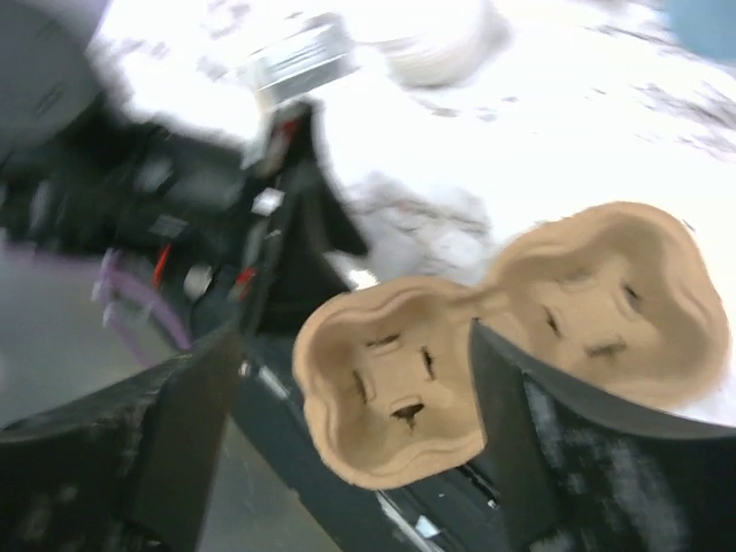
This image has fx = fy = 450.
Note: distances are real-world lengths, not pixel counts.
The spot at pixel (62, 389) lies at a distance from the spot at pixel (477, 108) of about 55 cm.
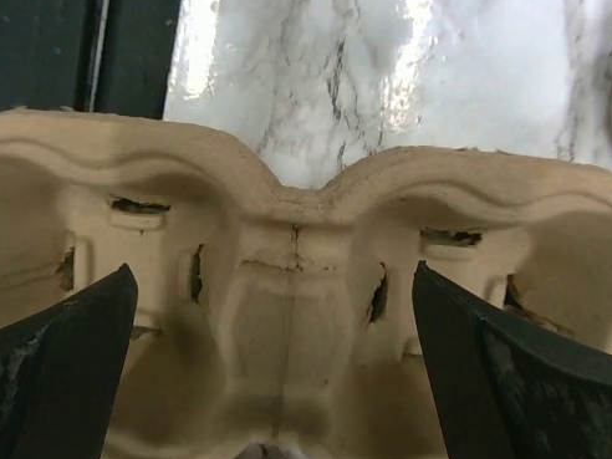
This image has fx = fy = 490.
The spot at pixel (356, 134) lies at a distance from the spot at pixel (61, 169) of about 12 cm.
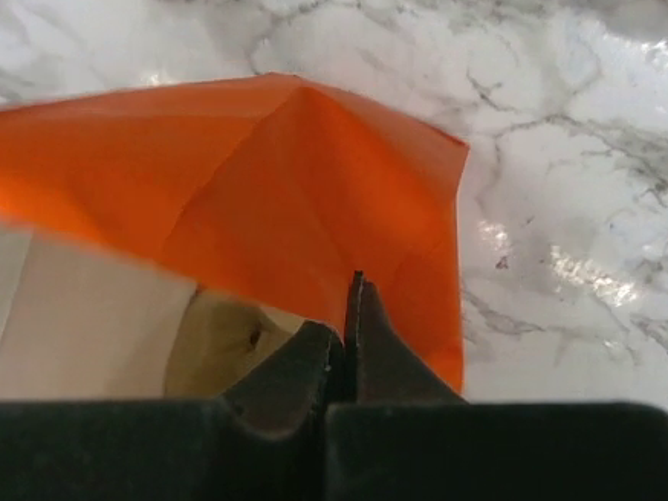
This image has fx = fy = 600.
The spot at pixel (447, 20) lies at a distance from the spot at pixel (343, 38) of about 6 cm.
